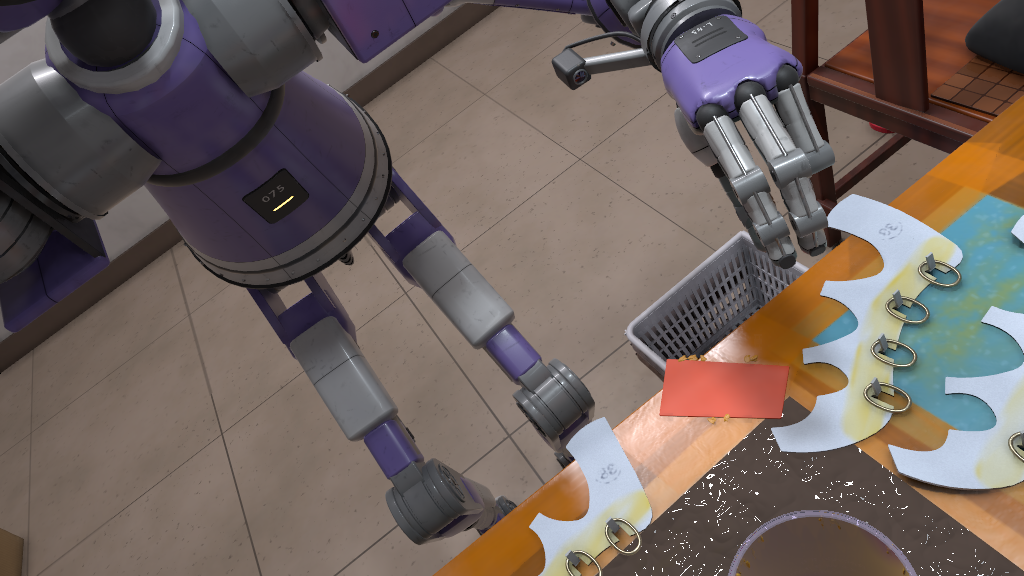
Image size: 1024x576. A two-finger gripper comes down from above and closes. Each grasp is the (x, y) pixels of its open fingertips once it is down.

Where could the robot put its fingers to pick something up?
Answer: [[905, 289], [956, 247]]

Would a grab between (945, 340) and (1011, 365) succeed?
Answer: No

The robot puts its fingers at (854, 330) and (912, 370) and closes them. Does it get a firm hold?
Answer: Yes

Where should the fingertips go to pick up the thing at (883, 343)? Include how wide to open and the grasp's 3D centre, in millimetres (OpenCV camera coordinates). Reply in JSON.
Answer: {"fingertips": [[868, 377], [903, 321]], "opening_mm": 51, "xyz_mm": [256, 42, 505]}

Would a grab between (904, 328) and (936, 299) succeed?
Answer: No

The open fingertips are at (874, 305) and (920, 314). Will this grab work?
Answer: Yes

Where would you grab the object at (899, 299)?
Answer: [[884, 320], [918, 290]]

